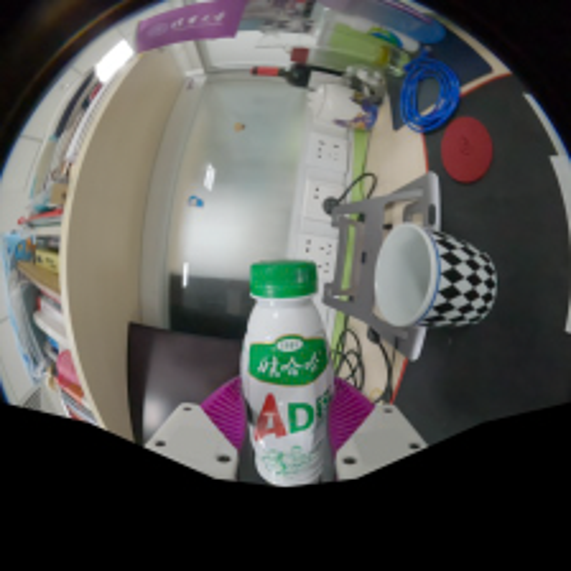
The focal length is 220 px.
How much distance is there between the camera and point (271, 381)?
97 millimetres

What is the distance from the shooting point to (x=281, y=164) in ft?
1.442

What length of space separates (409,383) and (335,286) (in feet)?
0.663

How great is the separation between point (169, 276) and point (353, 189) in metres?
0.442

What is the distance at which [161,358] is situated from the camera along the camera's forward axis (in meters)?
0.375

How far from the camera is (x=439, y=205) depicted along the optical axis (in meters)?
0.201

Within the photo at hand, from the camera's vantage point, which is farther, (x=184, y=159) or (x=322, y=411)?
(x=184, y=159)

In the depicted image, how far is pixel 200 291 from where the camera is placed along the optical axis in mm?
459

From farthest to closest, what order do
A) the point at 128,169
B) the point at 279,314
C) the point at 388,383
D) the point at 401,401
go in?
1. the point at 128,169
2. the point at 388,383
3. the point at 401,401
4. the point at 279,314

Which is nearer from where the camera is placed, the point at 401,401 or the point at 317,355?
the point at 317,355

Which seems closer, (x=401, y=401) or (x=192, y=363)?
(x=401, y=401)

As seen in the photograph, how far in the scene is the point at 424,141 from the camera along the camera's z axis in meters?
0.212

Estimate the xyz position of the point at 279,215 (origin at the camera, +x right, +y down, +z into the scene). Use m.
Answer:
(-0.017, -0.146, 0.459)

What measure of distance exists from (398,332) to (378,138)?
0.367 metres

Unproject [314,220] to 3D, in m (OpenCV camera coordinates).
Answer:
(0.055, -0.126, 0.425)

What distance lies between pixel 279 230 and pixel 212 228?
142 mm

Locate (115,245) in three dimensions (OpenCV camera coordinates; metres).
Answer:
(-0.314, -0.070, 0.313)

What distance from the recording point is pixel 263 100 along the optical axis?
0.403 m

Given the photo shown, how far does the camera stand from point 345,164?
16.39 inches

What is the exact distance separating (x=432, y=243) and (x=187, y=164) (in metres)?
0.494

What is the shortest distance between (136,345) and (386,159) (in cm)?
60.9

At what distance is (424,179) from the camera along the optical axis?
0.215 meters

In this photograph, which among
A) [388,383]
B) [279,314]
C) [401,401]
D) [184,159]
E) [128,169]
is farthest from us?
[184,159]
